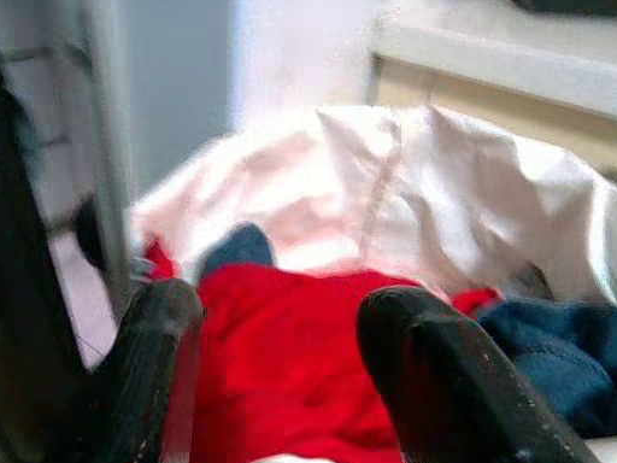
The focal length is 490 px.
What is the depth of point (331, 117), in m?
0.433
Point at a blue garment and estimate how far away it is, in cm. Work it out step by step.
Location: (247, 245)
Edges: (206, 256), (268, 242)
Size in pixels = √((268 - 206)² + (256 - 242)²) = 64 px
Actual size ≈ 5.2 cm
Distance = focal length × actual size / size in pixels = 490 × 5.2 / 64 = 39.8 cm
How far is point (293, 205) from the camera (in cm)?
46.7
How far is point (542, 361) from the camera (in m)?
0.274
